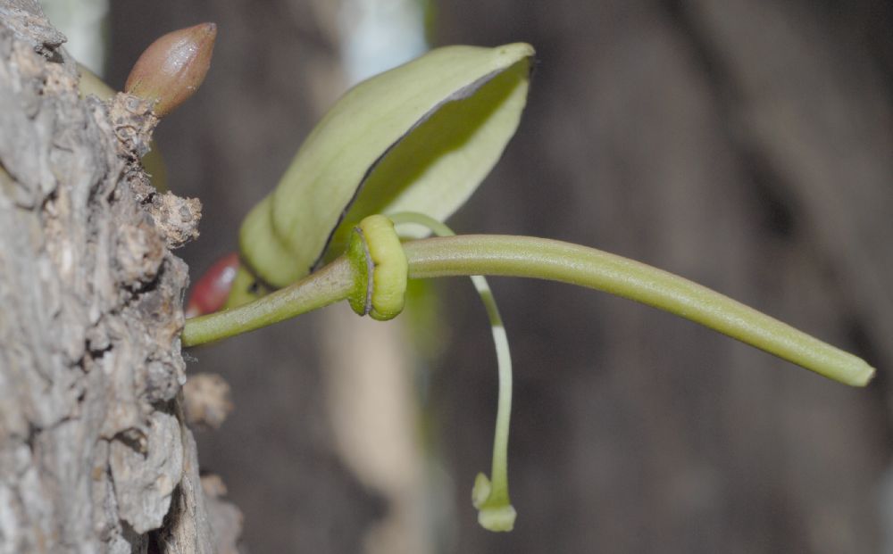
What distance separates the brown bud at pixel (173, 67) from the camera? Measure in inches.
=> 5.0 in
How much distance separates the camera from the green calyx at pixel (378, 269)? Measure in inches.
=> 4.7 in
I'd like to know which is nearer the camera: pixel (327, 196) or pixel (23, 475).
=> Pixel (23, 475)
